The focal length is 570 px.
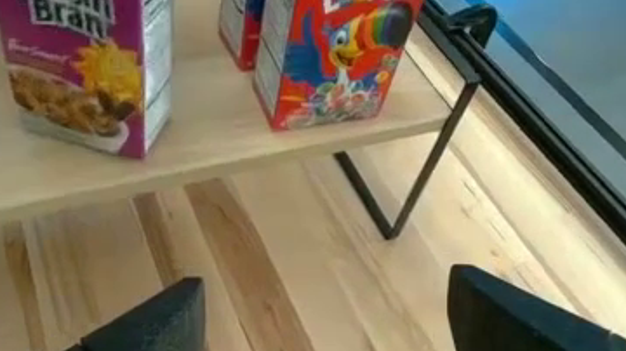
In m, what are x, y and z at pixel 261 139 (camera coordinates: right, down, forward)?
(-0.031, -0.021, 0.337)

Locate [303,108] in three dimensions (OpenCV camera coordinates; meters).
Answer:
(-0.006, -0.039, 0.335)

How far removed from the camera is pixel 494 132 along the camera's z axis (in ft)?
2.012

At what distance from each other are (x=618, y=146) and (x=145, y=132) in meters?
2.122

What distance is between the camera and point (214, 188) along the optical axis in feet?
1.622

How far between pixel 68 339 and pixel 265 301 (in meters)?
0.145

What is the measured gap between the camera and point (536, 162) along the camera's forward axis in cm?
59.4

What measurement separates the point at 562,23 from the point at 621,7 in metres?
0.411

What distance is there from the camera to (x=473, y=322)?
0.309ft

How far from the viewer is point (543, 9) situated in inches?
104.32

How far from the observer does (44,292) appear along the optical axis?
40.1 centimetres

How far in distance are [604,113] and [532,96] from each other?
0.905 ft

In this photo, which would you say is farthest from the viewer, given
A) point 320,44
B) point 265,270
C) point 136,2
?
point 265,270

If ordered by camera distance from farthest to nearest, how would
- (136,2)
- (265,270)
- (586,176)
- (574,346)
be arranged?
(586,176) → (265,270) → (136,2) → (574,346)

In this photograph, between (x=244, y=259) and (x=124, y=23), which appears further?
(x=244, y=259)

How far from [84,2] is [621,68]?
8.545 feet

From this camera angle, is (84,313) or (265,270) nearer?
(84,313)

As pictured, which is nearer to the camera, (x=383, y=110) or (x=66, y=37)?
(x=66, y=37)

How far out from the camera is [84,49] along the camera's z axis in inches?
10.04

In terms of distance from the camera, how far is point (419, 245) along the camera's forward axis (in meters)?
0.497

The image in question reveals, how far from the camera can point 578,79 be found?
90.94 inches

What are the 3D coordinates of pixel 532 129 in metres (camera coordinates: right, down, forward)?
(0.232, -0.048, 0.614)

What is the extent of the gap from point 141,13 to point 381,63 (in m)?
0.144
